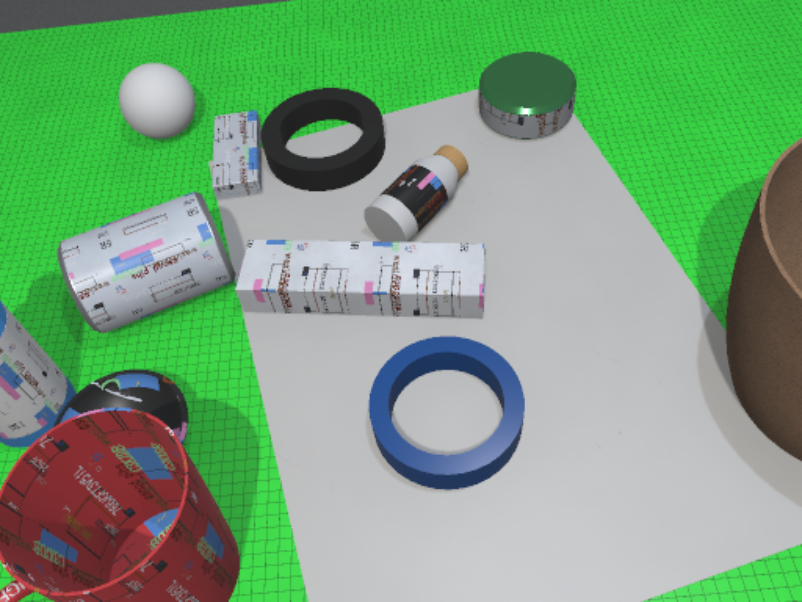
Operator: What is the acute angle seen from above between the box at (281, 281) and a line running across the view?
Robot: 5 degrees
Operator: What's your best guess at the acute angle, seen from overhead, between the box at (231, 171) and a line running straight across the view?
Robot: 83 degrees
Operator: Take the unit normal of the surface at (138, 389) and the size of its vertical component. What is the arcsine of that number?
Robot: 46 degrees
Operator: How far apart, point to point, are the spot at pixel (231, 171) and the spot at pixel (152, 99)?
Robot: 10 cm
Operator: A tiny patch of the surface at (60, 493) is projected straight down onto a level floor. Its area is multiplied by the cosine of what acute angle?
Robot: 87 degrees
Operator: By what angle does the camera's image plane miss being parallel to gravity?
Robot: 54 degrees
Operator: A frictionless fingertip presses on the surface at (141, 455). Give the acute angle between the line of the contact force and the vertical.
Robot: 87 degrees
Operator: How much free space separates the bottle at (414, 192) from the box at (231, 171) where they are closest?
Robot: 11 cm
